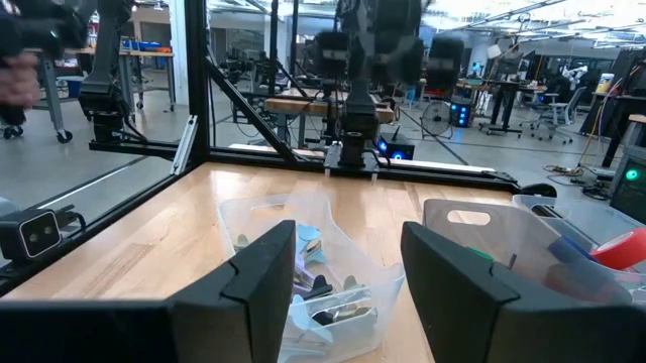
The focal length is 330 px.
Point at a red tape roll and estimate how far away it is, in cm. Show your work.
Position in the image: (620, 253)
Edge pixels: (616, 237), (630, 266)
Span in pixels = √((630 - 616)² + (266 - 237)²) = 32 px
True span ≈ 4.2 cm
Depth = focal length × true span / span in pixels = 330 × 4.2 / 32 = 43.3 cm
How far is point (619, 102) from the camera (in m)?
3.317
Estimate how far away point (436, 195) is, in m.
0.685
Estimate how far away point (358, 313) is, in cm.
28.7
